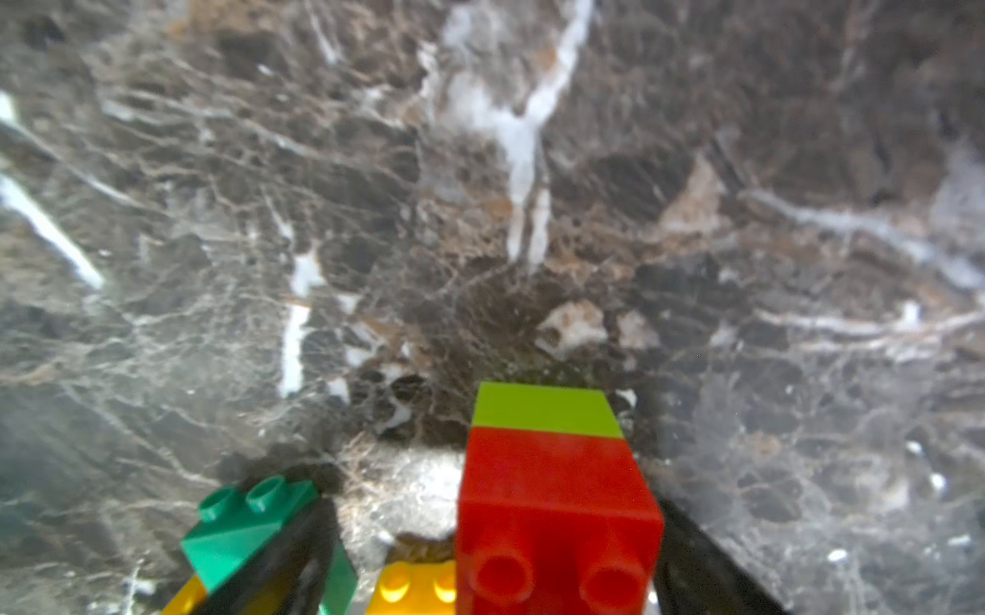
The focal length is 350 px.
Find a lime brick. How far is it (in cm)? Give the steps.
Position in the image: (543, 409)
Endpoints: (476, 403), (614, 414)
Size in pixels = sqrt((614 - 476)**2 + (414 - 403)**2) = 138 px
Physical size ~ 3.1 cm
Depth = focal length * physical size / size in pixels = 350 * 3.1 / 138 = 7.9 cm
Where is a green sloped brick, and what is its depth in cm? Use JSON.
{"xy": [240, 525], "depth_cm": 9.1}
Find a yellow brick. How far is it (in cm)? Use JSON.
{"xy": [415, 588], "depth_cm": 10.2}
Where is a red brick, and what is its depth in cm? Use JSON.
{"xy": [553, 506], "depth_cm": 5.5}
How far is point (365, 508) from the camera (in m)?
0.104
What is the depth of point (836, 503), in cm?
9.2
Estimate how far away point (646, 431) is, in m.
0.091
